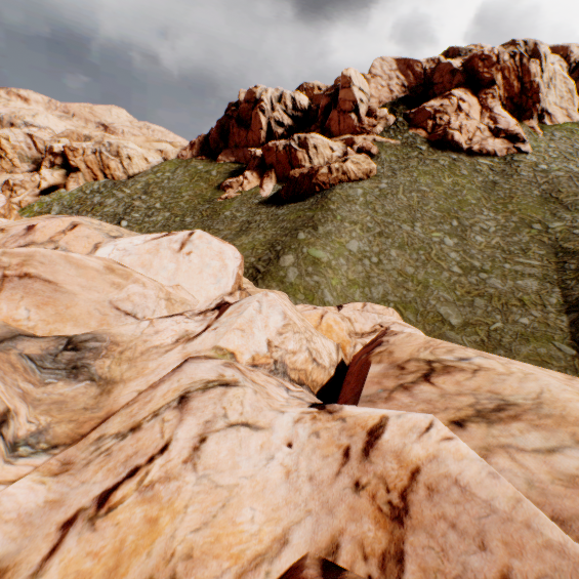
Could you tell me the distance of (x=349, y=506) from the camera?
4690 millimetres

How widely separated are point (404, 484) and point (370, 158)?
138 ft

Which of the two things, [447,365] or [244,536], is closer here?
[244,536]

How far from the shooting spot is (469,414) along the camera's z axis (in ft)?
20.9

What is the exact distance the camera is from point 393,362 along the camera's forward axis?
9246 mm

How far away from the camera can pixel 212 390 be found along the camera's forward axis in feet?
21.3

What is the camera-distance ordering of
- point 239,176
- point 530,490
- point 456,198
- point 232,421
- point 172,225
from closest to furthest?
point 530,490 < point 232,421 < point 456,198 < point 172,225 < point 239,176

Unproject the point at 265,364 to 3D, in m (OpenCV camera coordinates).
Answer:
(-0.62, 2.00, 8.94)

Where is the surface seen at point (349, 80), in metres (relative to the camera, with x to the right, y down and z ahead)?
(8.73, -30.08, 45.81)

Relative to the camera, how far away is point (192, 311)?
10705 mm

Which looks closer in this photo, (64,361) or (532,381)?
(532,381)

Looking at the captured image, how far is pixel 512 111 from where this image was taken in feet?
147

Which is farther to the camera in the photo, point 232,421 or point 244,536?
point 232,421

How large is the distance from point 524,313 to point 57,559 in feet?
86.2

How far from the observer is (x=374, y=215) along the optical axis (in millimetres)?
31902

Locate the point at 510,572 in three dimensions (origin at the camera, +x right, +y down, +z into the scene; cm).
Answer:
(239, 304, 355)

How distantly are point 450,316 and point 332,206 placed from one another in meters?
15.6

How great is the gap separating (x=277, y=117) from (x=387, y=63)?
19.4 m

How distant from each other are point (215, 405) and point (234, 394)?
0.41 meters

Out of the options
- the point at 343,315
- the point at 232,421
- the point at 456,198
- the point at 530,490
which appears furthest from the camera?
the point at 456,198

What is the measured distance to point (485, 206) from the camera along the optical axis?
33.1 meters

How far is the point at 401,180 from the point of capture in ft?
119

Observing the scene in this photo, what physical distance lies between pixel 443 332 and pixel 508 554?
20333 mm
